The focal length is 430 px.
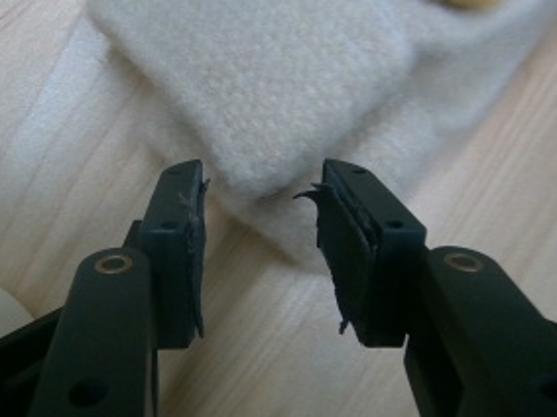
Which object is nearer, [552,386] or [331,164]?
[552,386]

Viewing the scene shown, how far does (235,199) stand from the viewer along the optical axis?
0.391 ft

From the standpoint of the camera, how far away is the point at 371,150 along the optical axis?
0.429 ft

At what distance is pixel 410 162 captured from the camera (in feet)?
0.446

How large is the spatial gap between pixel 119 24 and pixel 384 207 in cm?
8.5

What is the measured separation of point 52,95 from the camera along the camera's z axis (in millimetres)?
120

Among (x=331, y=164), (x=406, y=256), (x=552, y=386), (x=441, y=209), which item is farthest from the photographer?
(x=441, y=209)

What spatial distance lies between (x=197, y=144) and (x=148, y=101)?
0.099 ft

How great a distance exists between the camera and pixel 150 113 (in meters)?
0.126

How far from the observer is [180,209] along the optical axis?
82 millimetres

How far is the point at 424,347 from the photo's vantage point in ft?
0.240

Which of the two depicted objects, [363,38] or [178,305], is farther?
[363,38]

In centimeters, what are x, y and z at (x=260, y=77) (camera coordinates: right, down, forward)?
(-0.5, -3.4, 11.2)

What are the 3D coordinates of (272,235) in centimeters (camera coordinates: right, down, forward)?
(-0.2, 0.8, 12.8)

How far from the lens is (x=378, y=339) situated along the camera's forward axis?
8.3cm

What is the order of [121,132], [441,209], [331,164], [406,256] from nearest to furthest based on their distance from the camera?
[406,256] → [331,164] → [121,132] → [441,209]

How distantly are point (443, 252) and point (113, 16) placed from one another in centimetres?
10.0

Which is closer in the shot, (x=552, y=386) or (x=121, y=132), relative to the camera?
(x=552, y=386)

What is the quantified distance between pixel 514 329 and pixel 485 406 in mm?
12

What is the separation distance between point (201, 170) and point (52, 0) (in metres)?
0.076

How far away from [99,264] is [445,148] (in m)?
0.117

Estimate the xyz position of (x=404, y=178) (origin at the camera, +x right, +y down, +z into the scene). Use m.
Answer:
(0.038, -0.009, 0.137)

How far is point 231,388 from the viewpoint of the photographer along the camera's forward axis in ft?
0.408
